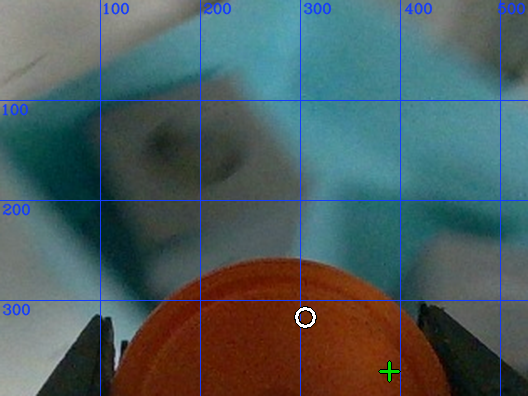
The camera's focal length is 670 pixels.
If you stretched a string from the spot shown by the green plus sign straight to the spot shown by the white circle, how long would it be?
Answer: 1.2 cm
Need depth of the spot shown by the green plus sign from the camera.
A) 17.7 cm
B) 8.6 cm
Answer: B)
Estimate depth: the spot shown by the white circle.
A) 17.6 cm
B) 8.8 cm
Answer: B)
